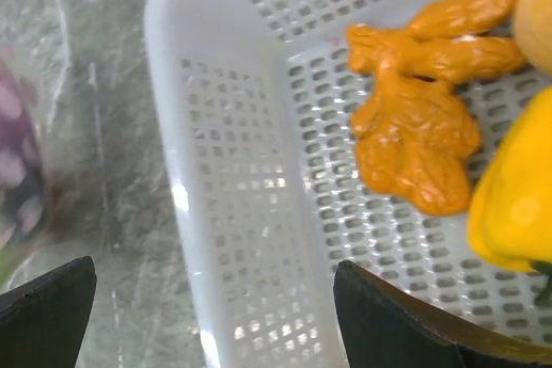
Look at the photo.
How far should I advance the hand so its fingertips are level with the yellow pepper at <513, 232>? About 3.2 cm.
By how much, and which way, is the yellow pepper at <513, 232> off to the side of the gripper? Right 13.2 cm.
